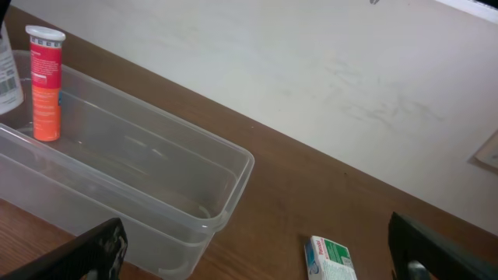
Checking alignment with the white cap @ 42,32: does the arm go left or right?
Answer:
Left.
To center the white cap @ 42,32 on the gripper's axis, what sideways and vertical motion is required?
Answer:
Left by 222 millimetres / up by 64 millimetres.
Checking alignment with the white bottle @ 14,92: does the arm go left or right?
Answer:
Left.
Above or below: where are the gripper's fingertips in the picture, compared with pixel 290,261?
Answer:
Above.
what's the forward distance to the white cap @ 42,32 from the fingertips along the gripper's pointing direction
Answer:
220 millimetres.
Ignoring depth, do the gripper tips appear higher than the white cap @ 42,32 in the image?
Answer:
No.
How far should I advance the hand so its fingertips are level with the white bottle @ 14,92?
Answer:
188 millimetres.
